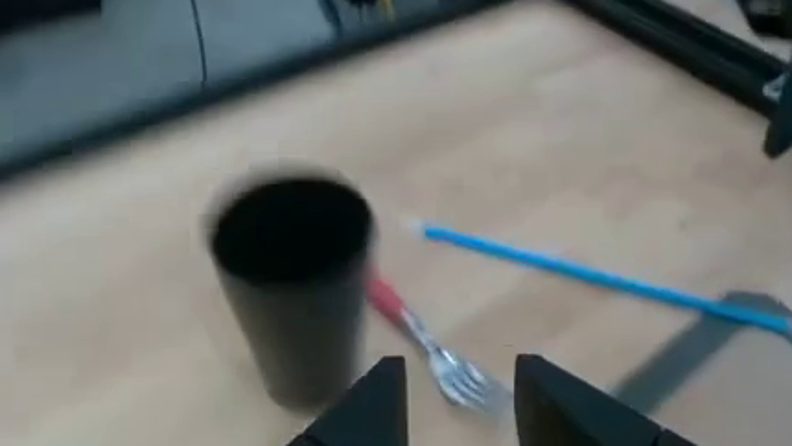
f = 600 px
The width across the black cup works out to six centimetres.
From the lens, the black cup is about thirty-one centimetres away.
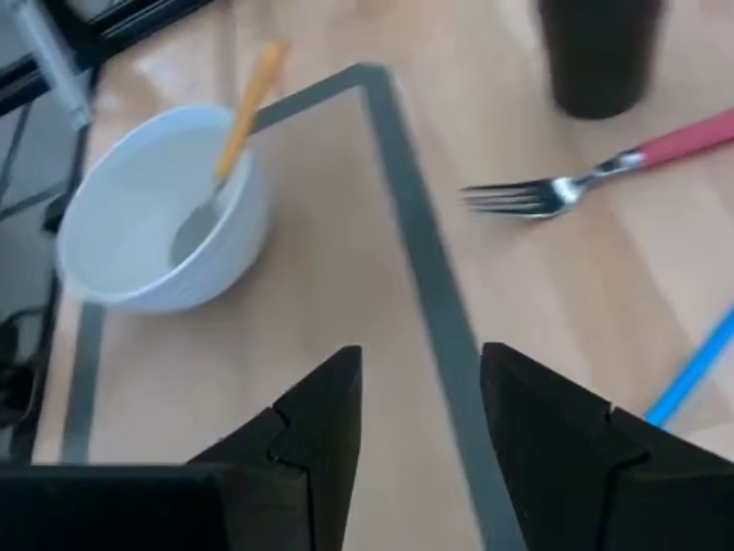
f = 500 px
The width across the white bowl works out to fifteen centimetres.
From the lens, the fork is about twenty-nine centimetres away.
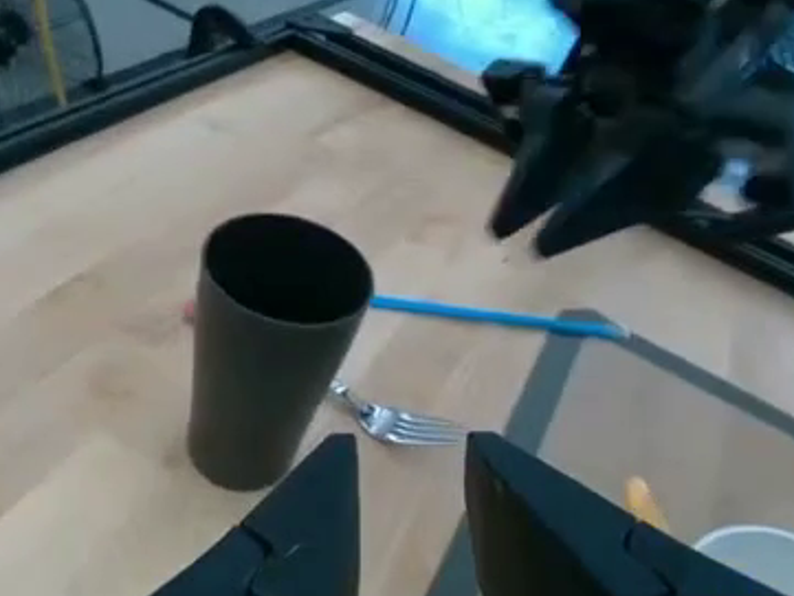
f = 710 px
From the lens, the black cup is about thirty-five centimetres away.
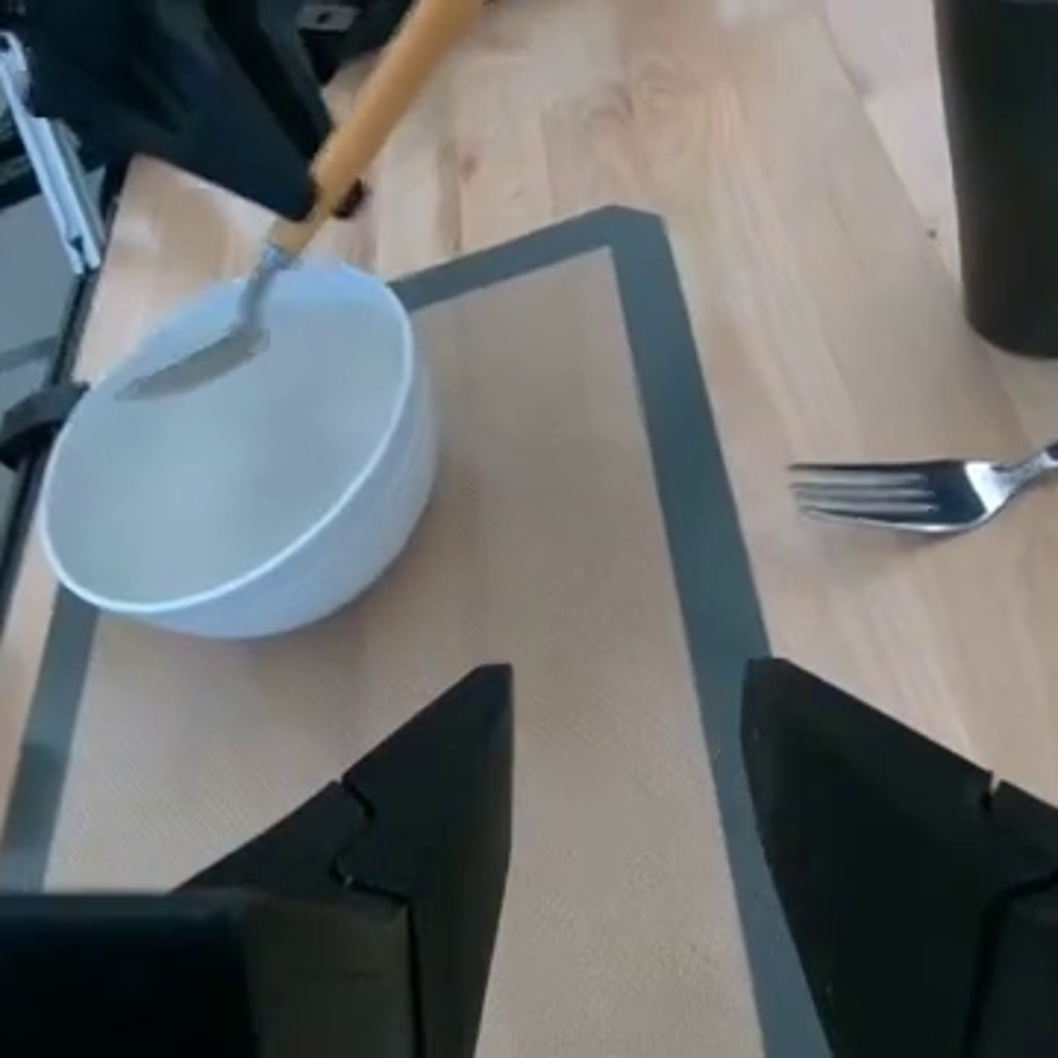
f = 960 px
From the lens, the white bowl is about forty centimetres away.
